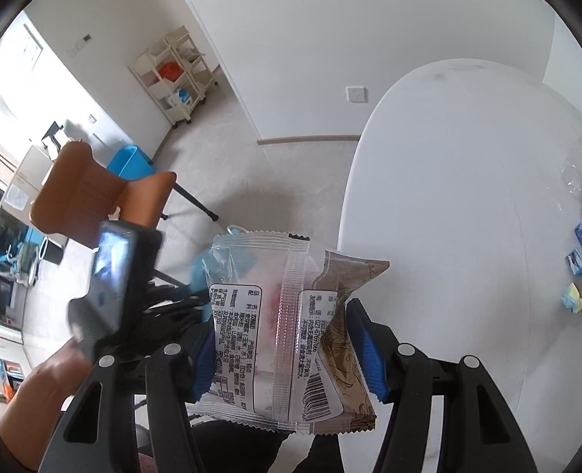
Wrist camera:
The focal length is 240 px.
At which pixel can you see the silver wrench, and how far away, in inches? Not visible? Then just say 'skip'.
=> skip
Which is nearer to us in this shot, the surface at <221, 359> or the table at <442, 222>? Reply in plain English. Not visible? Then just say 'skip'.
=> When the surface at <221, 359> and the table at <442, 222> are compared by distance to the camera, the closer is the surface at <221, 359>.
